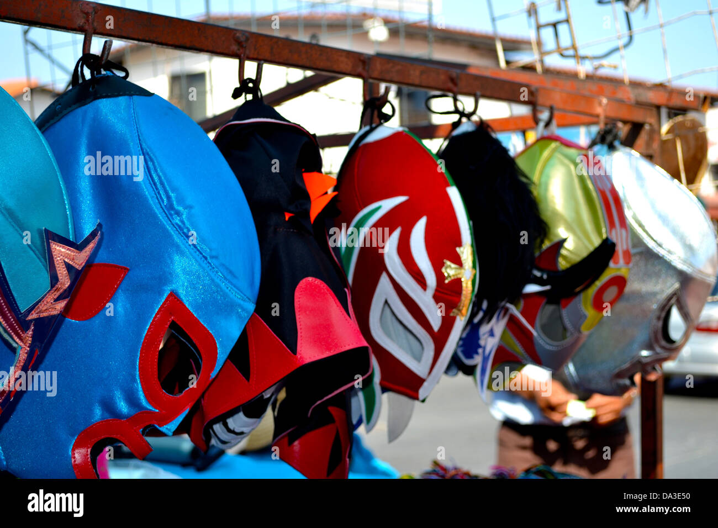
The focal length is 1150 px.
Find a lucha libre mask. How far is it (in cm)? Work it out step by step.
Location: (288, 305)
Edges: (273, 109), (296, 468)
Apparent size = sqrt((296 - 273)^2 + (468 - 109)^2) = 360 px
Actual size: about 33.0 cm
Distance from the camera = focal length * actual size / apparent size = 1150 * 33.0 / 360 = 105.4 cm
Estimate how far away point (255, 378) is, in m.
1.034
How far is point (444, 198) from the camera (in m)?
1.152
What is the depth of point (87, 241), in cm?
96.1
